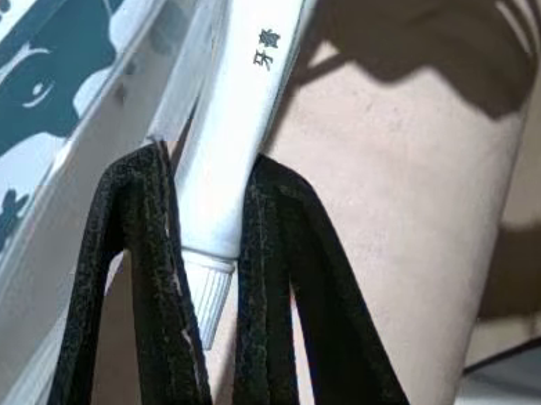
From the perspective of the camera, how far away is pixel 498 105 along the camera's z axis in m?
0.30

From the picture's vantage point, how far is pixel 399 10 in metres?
0.31

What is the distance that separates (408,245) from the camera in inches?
11.30

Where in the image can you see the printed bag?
[13, 155]

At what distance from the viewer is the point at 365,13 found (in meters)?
0.31

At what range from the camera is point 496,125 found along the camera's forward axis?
30.3 cm

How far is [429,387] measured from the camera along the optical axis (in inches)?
10.71

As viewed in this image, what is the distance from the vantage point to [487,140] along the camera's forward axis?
30.1 cm

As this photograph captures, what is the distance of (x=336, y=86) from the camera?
30.6 cm
